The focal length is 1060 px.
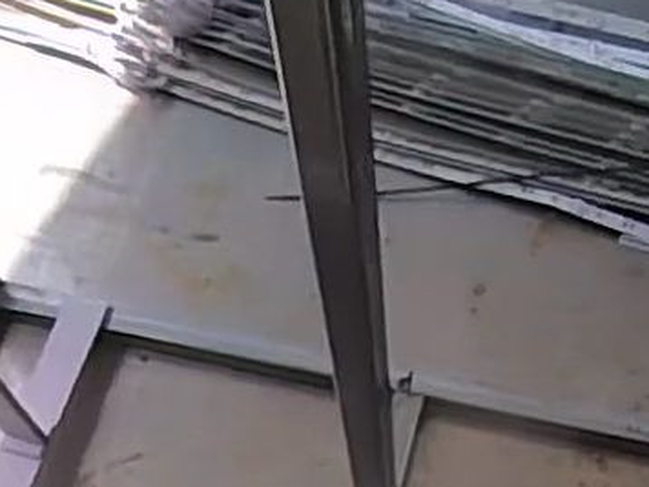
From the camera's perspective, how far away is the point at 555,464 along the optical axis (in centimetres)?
66.0

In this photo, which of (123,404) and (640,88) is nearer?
(123,404)

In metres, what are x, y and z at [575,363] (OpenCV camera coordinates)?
(0.167, 0.080, 0.688)

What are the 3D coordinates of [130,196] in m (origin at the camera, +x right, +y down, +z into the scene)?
(-0.140, -0.034, 0.796)

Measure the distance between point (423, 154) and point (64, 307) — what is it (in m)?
0.274

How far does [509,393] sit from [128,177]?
32.5cm

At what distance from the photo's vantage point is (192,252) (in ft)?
2.519

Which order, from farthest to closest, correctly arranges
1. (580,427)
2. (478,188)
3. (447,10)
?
(447,10), (478,188), (580,427)

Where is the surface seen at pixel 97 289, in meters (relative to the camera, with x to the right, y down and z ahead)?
(-0.156, 0.032, 0.755)

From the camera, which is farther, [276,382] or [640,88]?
[640,88]

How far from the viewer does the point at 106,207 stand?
0.792 meters

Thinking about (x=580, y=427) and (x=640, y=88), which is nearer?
(x=580, y=427)

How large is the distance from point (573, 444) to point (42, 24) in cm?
52.1

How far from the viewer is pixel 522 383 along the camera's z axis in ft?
2.233

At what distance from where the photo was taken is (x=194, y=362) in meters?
0.725

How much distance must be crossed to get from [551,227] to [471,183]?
0.220 feet

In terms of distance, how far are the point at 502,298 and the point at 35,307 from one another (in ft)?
1.038

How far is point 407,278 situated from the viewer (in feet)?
2.438

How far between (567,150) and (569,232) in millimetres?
65

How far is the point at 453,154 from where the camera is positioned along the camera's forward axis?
778mm

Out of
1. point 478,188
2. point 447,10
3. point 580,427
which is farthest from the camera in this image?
point 447,10

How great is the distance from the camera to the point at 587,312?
71.0cm

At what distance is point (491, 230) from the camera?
752 millimetres
